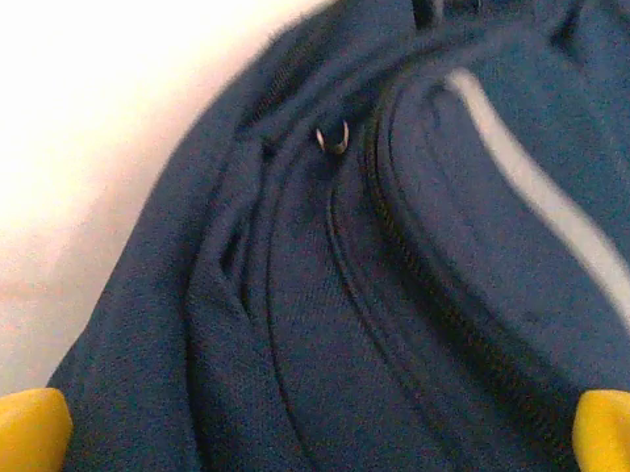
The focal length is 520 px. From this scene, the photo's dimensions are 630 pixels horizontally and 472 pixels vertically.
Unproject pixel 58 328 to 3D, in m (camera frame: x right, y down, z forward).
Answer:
(-0.075, 0.027, 0.151)

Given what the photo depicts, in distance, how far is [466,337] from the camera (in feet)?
0.410

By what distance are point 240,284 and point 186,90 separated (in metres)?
0.078

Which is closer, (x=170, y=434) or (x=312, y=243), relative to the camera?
(x=170, y=434)

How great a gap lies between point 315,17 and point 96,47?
7.4 cm

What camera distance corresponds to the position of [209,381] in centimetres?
11.5

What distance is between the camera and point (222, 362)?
118mm

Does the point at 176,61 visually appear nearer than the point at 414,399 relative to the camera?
No

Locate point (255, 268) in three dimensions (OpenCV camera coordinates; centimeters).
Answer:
(-1.6, 0.9, 13.6)

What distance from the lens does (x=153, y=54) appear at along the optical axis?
0.169m

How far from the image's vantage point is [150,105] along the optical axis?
0.168 meters

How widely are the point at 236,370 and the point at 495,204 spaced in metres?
0.081

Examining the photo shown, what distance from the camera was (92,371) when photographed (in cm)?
10.2

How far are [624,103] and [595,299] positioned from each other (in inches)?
4.78

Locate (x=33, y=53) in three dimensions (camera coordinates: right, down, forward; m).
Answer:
(-0.083, -0.054, 0.151)

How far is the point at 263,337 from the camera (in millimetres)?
127

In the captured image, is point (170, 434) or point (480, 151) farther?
point (480, 151)

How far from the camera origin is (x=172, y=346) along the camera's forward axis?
113 mm

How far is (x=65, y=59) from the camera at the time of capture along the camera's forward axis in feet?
0.508

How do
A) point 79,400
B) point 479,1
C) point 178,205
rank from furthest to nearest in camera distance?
point 479,1, point 178,205, point 79,400

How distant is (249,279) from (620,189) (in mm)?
129

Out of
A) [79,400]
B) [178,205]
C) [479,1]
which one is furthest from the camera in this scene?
[479,1]

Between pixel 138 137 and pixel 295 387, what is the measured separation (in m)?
0.096
